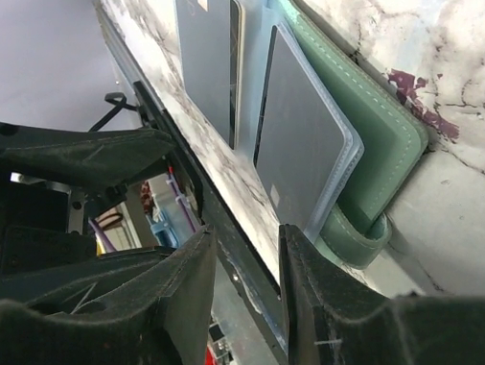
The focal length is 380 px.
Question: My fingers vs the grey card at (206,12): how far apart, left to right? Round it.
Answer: Left: 2 cm.

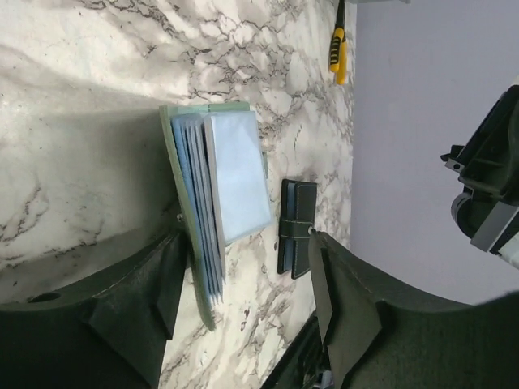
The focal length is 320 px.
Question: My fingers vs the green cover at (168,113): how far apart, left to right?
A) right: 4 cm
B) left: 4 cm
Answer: B

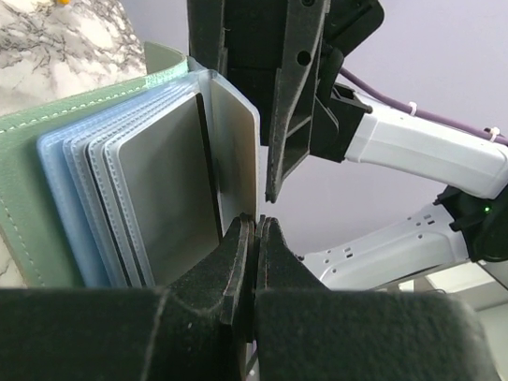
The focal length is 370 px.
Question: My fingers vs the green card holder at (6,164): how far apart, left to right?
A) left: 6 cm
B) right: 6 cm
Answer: A

